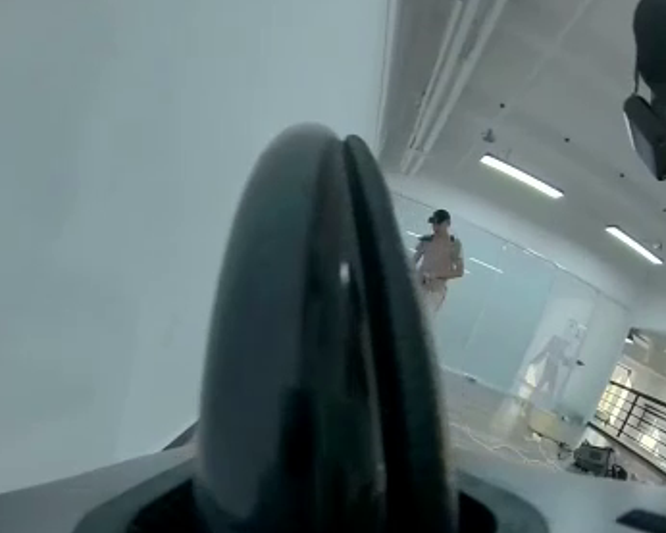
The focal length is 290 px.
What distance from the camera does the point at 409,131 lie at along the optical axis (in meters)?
3.722

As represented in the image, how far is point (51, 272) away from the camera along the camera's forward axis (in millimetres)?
240

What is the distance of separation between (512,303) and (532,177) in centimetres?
200.8

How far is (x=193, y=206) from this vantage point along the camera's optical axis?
19.09 inches

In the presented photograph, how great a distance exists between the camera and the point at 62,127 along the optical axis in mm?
207

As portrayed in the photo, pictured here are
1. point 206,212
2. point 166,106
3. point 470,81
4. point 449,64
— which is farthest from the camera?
point 470,81

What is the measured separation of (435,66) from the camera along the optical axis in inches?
83.88

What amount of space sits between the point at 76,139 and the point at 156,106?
0.125m

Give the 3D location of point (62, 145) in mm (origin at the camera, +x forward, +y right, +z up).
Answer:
(214, -266, 132)

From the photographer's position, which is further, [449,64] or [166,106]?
[449,64]

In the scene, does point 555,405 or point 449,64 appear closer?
point 449,64

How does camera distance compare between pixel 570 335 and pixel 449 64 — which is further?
pixel 570 335

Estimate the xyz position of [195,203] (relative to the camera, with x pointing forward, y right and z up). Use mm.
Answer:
(487, -245, 119)

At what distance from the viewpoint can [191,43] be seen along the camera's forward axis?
327 mm

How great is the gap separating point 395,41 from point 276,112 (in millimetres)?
1708

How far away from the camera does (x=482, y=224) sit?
431.7 cm

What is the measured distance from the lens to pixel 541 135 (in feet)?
11.240

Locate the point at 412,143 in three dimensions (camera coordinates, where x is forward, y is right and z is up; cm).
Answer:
(351.6, 100.4, 155.0)

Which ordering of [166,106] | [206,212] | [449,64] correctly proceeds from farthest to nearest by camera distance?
[449,64] → [206,212] → [166,106]

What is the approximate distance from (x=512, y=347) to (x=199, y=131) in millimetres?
5286

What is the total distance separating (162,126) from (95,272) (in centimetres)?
21.8

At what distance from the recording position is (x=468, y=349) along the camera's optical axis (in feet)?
14.406

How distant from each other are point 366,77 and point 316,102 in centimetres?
72.6
